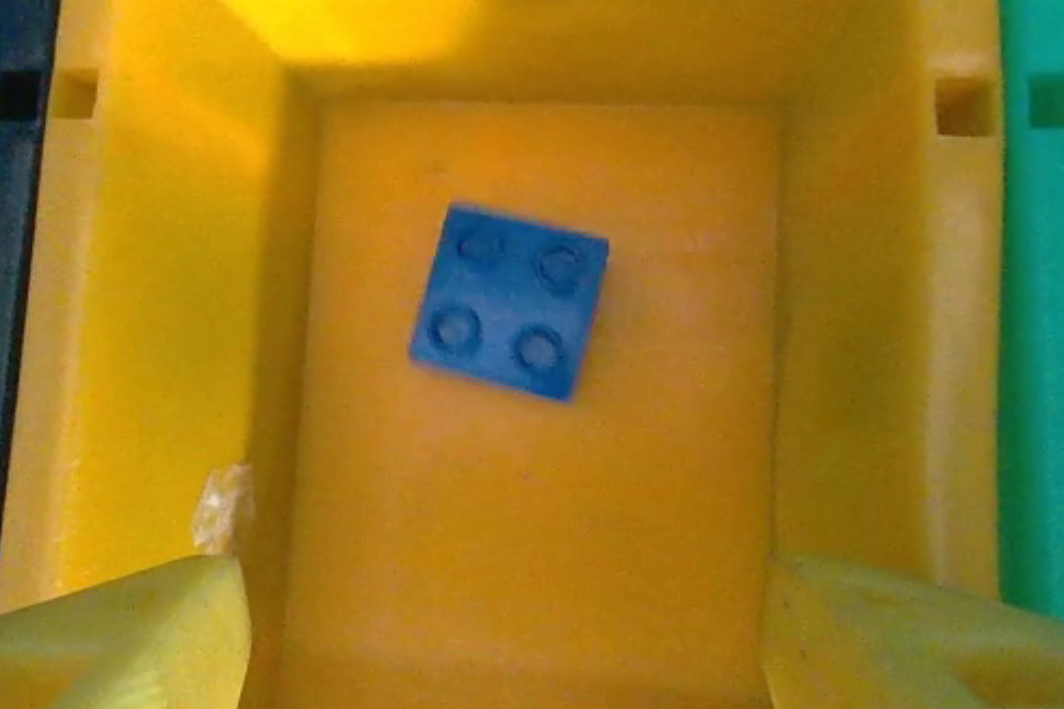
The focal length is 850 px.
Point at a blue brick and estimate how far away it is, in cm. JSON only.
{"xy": [508, 302], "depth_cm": 15.7}
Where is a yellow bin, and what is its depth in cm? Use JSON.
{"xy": [857, 295], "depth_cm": 12.3}
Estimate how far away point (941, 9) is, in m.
0.099
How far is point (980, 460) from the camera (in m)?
0.093
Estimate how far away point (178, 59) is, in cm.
12.4
